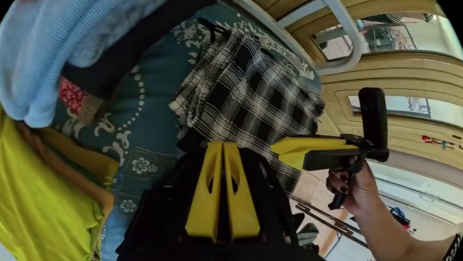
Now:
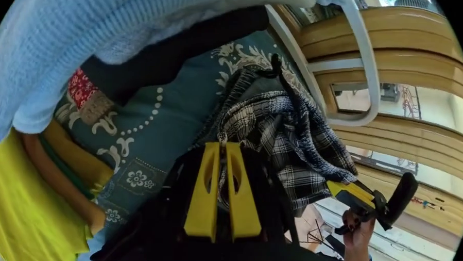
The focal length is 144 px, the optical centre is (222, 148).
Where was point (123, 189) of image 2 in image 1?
[132, 177]
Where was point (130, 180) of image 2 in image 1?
[135, 168]
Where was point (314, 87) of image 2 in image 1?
[292, 43]
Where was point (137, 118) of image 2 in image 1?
[128, 113]
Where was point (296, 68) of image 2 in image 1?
[267, 29]
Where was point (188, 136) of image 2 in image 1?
[176, 116]
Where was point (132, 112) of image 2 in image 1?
[123, 108]
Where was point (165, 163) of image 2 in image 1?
[162, 145]
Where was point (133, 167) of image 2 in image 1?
[135, 156]
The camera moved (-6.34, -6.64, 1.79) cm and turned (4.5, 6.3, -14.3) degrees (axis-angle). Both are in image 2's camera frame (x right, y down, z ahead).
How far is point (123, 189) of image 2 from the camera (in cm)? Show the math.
Same point in image 1: (132, 177)
Lens distortion: too large to triangulate
Depth by eye ≈ 32.1 cm
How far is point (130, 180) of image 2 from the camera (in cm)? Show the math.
Same point in image 1: (135, 168)
Lens distortion: too large to triangulate
Depth by eye ≈ 32.5 cm
